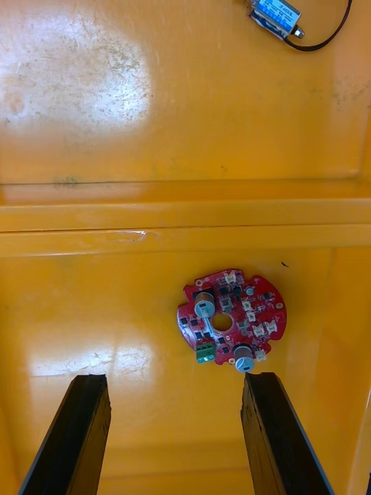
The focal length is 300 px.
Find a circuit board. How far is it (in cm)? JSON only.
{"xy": [254, 313], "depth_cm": 25.4}
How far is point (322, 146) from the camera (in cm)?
23.0
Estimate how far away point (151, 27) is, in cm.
20.1
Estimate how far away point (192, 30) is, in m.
0.203
